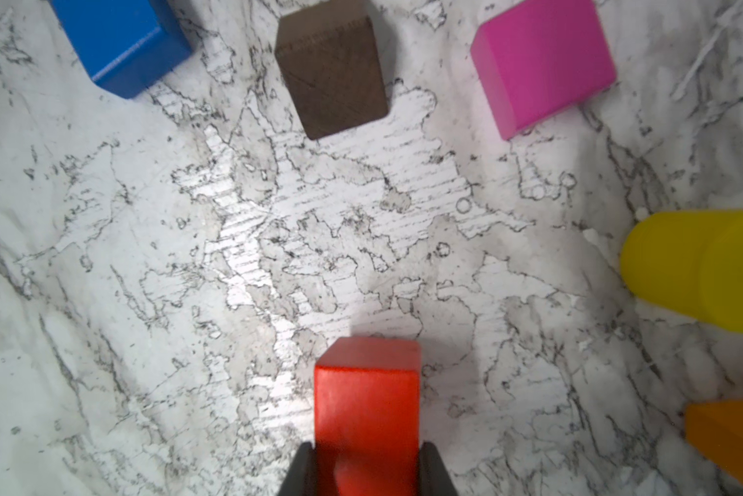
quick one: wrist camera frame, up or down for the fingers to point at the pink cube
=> Go up to aim at the pink cube.
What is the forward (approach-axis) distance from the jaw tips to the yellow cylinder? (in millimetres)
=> About 12 mm, forward only.
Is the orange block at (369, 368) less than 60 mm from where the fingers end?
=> Yes
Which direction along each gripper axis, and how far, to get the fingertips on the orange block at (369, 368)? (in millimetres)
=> The fingertips will meet the orange block at (369, 368) after a gripper-frame move of 1 mm to the right, 28 mm up and 6 mm forward.
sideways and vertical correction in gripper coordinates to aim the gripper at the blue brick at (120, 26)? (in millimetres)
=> The in-plane displacement from the gripper axis to the blue brick at (120, 26) amounts to 77 mm to the left and 106 mm up.
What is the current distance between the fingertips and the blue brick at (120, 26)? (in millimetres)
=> 146 mm from the fingertips.
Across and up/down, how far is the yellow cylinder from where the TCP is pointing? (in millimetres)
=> I'd say 92 mm to the right and 52 mm up.
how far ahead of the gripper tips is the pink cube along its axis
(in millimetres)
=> 47 mm.
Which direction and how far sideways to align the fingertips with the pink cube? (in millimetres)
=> 50 mm to the right to line up with the pink cube.
